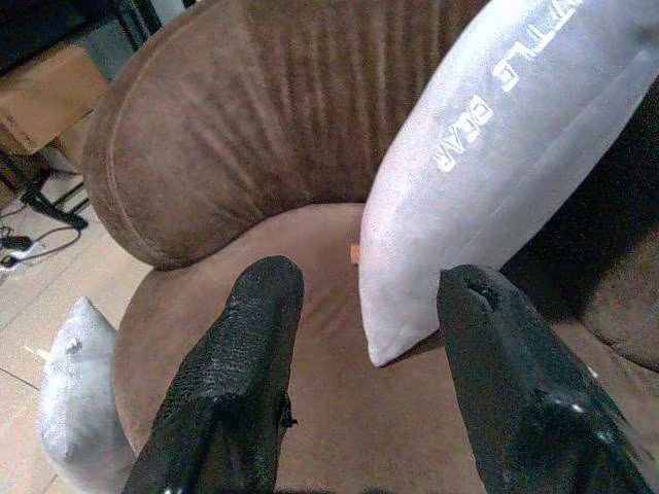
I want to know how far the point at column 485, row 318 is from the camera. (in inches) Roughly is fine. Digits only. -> 3
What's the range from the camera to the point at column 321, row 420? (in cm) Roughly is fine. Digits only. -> 45
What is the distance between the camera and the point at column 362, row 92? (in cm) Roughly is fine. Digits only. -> 61
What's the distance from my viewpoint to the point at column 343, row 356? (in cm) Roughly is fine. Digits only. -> 49
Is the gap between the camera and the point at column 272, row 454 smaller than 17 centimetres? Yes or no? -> Yes.
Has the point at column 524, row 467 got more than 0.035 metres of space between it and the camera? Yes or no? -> Yes.
